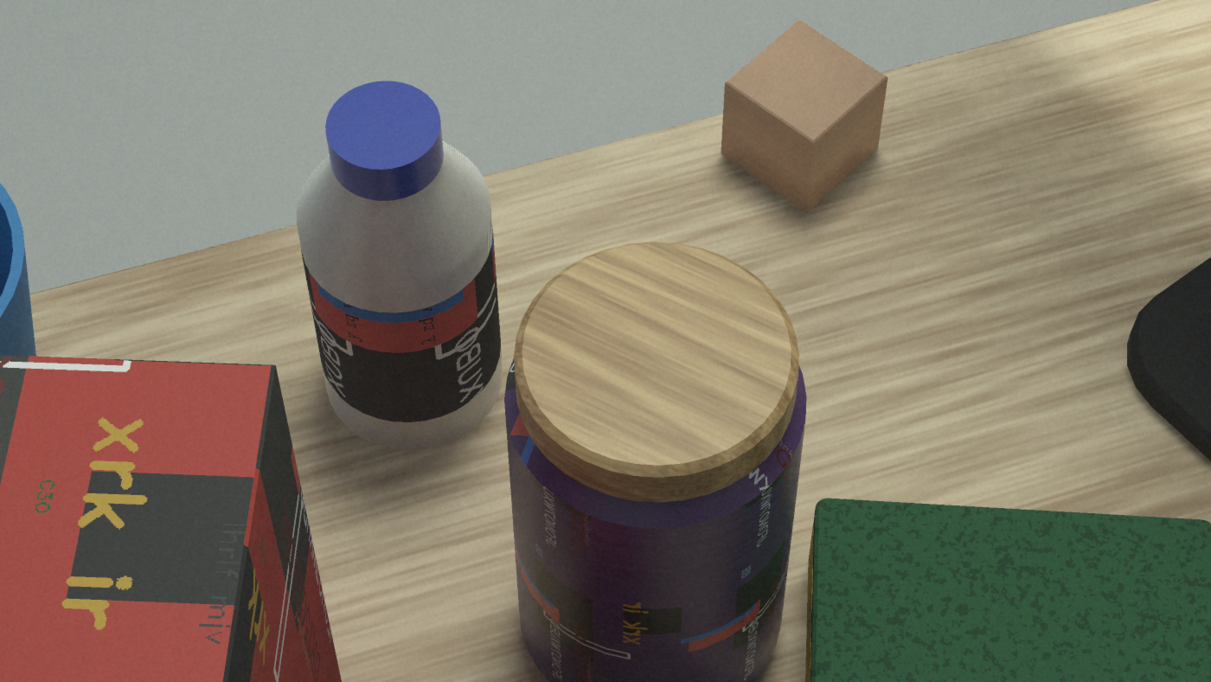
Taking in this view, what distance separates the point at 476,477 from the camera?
69.5cm

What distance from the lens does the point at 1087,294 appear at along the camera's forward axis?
0.73m

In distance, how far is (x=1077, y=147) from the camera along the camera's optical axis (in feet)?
2.51

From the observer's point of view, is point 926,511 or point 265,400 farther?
point 926,511

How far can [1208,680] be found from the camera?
62.1 centimetres

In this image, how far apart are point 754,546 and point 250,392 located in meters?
0.14

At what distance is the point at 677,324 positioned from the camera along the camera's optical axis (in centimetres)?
56.5

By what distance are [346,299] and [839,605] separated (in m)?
0.16

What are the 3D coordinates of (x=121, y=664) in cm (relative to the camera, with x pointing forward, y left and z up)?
(47.5, 9.6, -6.4)

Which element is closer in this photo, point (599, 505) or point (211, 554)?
point (211, 554)

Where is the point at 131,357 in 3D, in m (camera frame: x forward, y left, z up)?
(0.720, 0.143, -0.005)

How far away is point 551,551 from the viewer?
1.924 feet

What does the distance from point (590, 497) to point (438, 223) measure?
0.11 metres

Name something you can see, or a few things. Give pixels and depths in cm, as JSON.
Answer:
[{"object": "bottle", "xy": [400, 272], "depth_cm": 63.2}]

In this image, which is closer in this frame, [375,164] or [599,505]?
[599,505]

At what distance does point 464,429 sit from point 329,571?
0.06m

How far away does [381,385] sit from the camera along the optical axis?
67.3cm

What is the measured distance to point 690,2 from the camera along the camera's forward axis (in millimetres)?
1749
